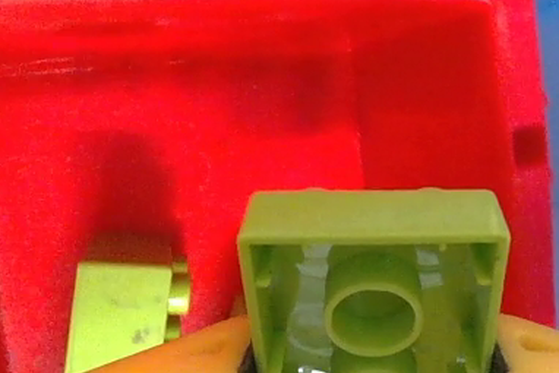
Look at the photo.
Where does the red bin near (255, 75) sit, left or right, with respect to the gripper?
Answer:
left
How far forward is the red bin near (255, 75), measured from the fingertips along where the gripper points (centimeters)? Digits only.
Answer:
7.9
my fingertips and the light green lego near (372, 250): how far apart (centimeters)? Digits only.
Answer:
2.9
